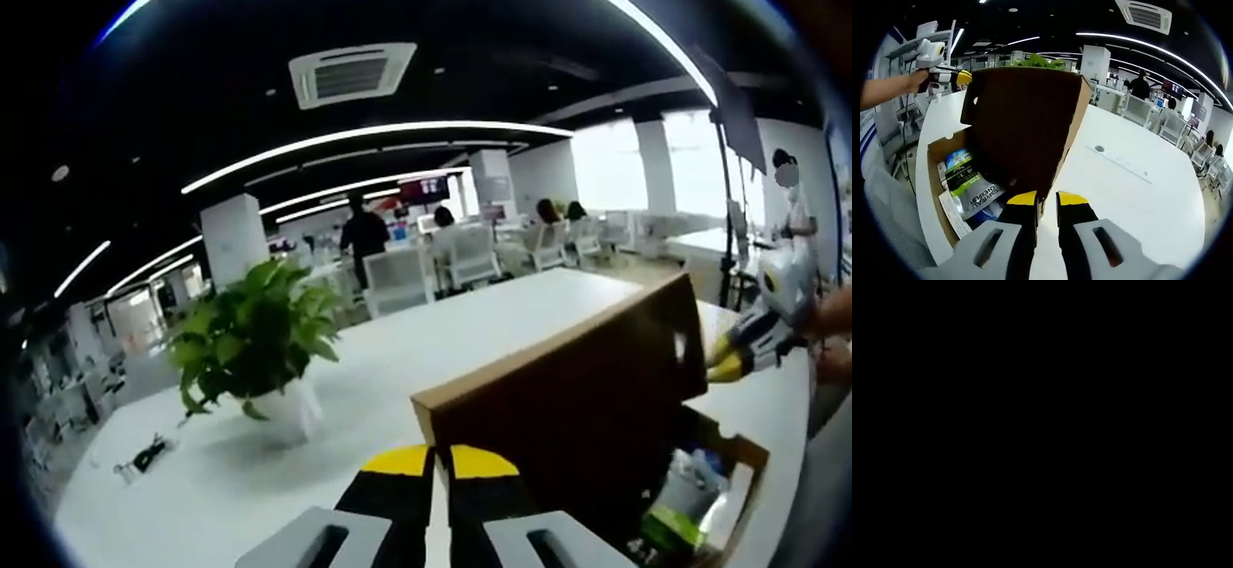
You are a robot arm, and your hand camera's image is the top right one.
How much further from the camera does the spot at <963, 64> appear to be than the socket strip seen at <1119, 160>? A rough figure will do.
14 feet
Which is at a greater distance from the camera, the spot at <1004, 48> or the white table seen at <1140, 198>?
the spot at <1004, 48>
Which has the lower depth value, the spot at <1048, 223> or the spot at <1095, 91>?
the spot at <1048, 223>
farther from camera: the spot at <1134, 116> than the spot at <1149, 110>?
yes
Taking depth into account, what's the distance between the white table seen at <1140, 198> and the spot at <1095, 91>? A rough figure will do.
10 feet
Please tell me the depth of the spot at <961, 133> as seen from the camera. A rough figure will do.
1 foot
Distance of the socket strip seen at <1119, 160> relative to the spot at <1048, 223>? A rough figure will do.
1 foot
